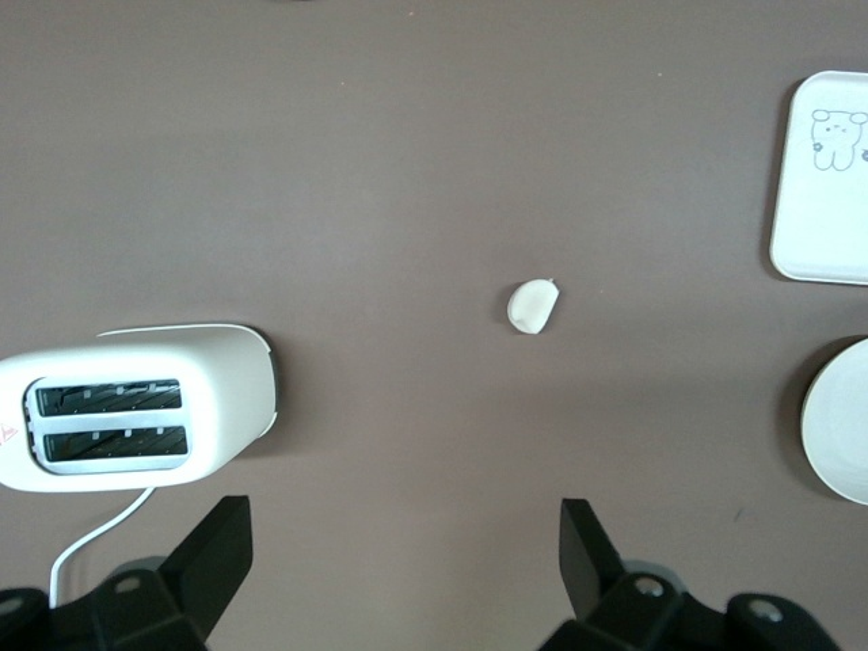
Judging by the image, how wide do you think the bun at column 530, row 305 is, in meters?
0.048 meters
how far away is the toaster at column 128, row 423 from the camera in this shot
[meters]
0.489 meters
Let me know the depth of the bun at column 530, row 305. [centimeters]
58.5 centimeters
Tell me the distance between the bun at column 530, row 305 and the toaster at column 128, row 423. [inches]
16.6 inches
